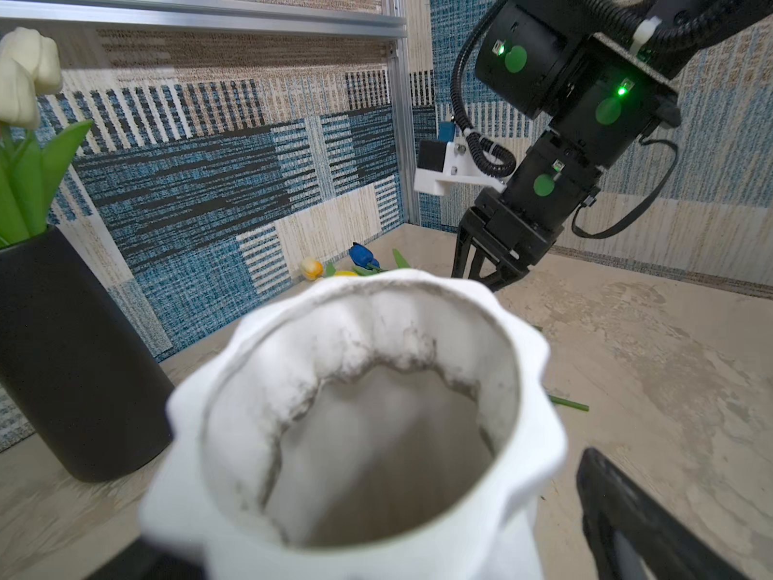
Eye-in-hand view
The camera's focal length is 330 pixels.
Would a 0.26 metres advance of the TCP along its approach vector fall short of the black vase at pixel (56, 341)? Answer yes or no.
no

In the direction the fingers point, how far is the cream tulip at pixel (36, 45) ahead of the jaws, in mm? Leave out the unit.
233

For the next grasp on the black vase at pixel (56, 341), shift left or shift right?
left

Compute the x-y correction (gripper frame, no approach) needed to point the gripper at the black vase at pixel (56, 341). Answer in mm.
280 to the left / 67 down

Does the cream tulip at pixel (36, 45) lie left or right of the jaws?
left

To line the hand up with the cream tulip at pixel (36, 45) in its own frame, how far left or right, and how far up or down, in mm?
281 to the left / 127 up

